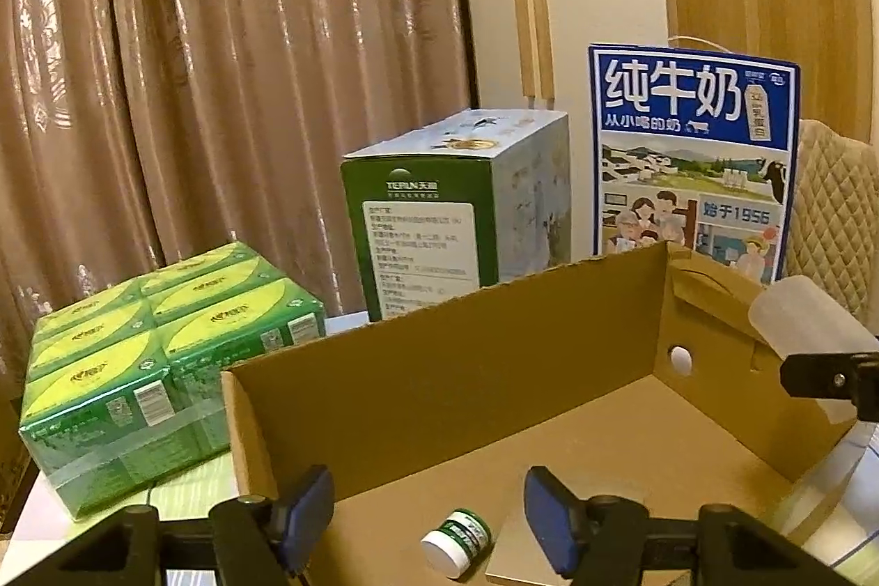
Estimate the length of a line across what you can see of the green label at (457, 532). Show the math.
True span ≈ 2.8 cm
Edges: (445, 520), (478, 554)
Apparent span = sqrt((478 - 445)^2 + (554 - 520)^2) = 47 px
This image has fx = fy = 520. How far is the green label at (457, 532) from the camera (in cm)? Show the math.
Distance = focal length * true span / apparent span = 520 * 2.8 / 47 = 31.0 cm
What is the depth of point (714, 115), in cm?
43.3
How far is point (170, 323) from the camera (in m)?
0.406
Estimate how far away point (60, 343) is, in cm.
40.0
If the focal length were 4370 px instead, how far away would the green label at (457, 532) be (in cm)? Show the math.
Distance = focal length * true span / apparent span = 4370 * 2.8 / 47 = 260.3 cm
